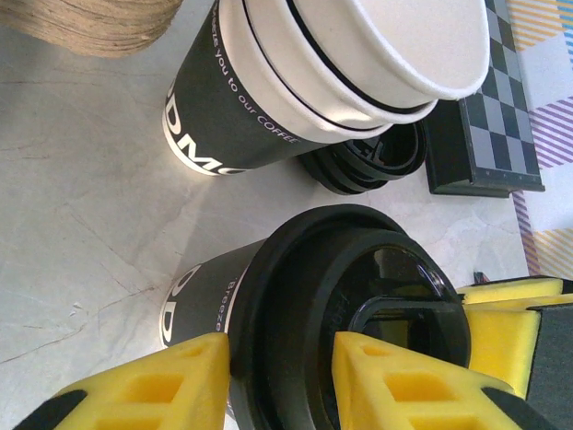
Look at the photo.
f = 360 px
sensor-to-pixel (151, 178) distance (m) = 0.195
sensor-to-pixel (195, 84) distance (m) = 0.152
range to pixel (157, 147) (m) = 0.200
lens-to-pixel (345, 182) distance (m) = 0.239
